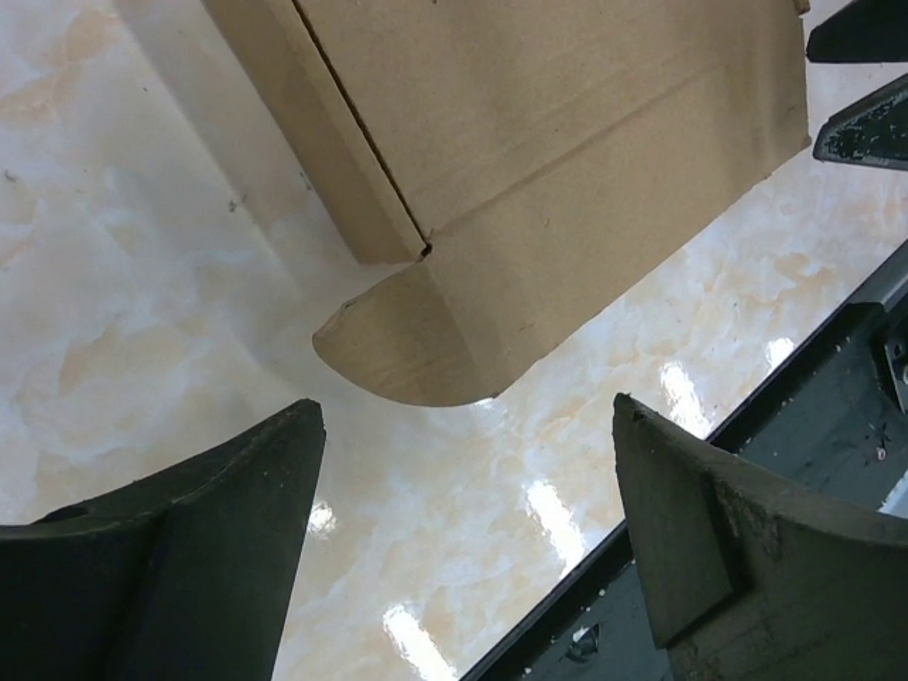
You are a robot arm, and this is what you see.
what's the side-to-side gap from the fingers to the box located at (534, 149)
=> 0.7 inches to the right
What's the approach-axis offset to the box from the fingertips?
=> 2.3 inches
